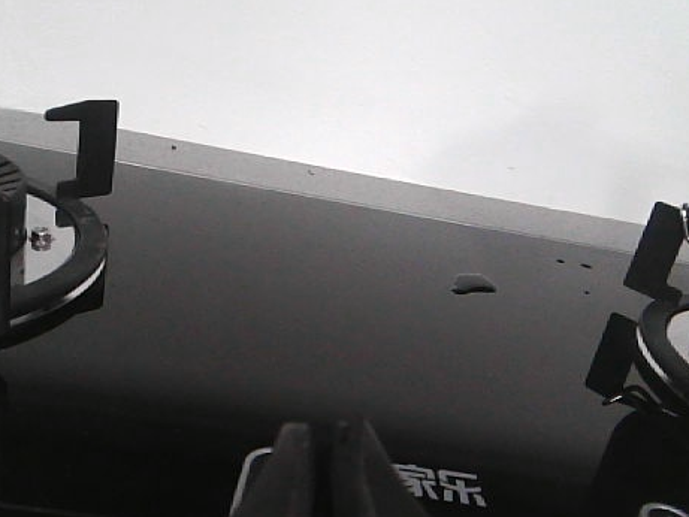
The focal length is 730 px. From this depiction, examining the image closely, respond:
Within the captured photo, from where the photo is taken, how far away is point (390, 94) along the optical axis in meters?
0.549

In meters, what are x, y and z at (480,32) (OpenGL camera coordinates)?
(0.097, 0.162, -0.535)

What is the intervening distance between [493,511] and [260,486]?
0.536ft

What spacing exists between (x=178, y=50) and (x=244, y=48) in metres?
0.047

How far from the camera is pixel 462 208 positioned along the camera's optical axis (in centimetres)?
53.9

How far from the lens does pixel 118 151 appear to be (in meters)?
0.502

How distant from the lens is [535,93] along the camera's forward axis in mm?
555

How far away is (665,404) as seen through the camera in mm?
319

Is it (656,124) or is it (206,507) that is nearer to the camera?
(206,507)

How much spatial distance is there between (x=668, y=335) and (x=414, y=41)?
280 mm

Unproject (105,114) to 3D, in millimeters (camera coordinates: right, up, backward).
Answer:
(-117, 70, -359)

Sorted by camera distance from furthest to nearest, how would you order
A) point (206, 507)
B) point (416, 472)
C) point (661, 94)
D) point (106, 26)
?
point (661, 94), point (106, 26), point (416, 472), point (206, 507)

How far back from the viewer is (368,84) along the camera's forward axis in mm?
545

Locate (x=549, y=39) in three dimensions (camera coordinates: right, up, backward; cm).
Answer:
(14.7, 15.8, -54.0)

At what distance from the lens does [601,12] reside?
534mm

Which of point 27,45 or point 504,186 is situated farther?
point 504,186

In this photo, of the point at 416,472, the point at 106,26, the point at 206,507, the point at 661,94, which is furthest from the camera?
the point at 661,94

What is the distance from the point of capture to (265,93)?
544 millimetres

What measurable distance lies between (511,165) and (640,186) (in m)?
0.104

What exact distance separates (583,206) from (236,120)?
0.281 metres

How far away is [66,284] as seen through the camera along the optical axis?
302mm

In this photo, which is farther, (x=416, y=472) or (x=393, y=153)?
(x=393, y=153)

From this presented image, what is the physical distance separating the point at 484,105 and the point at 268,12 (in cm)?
17.3
